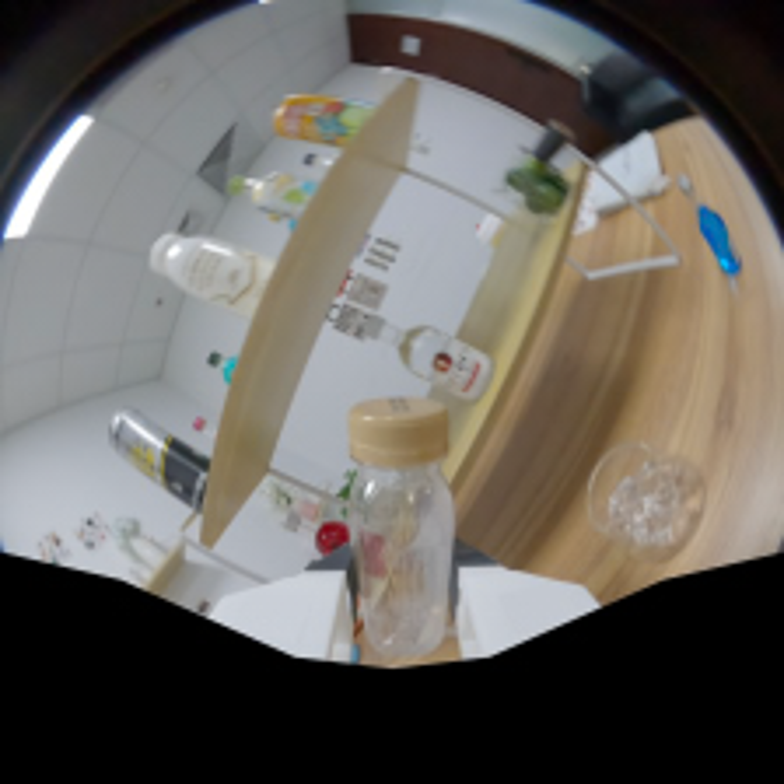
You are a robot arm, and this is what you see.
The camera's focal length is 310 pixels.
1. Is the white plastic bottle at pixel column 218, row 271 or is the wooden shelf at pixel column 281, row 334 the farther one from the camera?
wooden shelf
